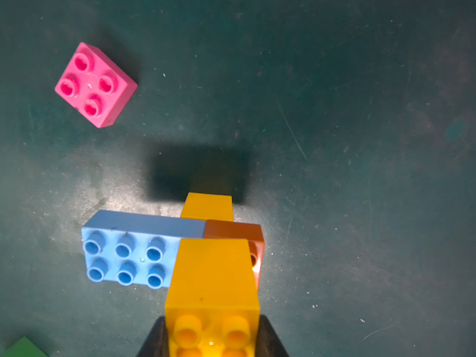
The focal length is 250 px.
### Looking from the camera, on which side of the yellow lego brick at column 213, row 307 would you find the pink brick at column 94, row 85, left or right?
left

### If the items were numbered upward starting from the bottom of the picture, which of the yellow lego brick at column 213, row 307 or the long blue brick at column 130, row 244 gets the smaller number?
the yellow lego brick

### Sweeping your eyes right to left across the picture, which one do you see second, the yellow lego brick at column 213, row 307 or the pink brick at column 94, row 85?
the pink brick

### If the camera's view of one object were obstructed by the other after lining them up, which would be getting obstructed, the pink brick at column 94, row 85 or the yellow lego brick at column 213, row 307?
the pink brick

